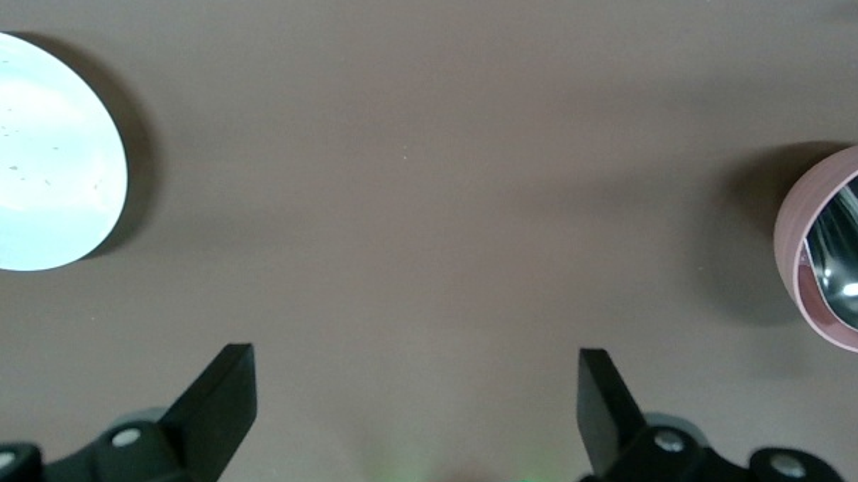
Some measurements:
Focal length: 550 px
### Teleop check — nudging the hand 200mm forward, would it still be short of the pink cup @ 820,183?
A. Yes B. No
A

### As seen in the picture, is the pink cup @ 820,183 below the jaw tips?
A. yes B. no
B

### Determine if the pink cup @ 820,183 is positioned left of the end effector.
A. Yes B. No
B

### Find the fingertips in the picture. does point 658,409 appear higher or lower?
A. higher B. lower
B

